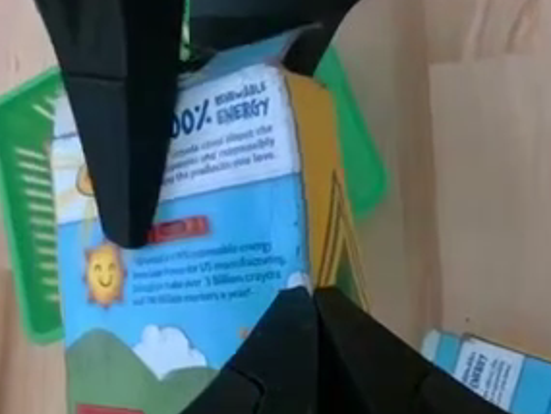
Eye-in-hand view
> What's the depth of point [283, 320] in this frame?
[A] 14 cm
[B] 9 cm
B
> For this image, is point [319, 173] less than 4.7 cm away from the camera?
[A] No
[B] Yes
A
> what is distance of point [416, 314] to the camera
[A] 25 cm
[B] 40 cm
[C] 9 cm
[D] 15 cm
A
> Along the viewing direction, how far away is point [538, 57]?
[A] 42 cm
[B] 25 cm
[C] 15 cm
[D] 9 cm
B
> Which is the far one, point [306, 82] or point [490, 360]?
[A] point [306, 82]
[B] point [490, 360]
B
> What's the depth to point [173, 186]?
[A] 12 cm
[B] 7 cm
A
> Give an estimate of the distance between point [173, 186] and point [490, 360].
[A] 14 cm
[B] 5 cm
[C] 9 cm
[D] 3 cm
A
